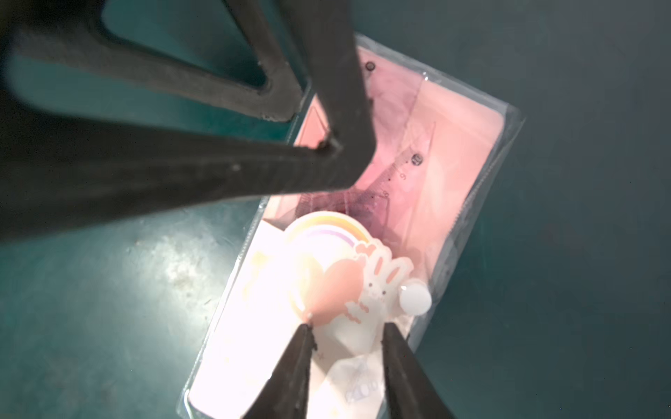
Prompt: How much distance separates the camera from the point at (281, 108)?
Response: ~10.8 cm.

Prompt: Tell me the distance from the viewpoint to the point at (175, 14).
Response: ~11.0 cm.

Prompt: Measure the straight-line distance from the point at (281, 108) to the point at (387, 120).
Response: ~4.9 cm.

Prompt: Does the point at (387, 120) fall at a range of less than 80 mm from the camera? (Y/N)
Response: N.

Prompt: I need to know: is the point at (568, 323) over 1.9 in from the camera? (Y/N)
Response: Y.

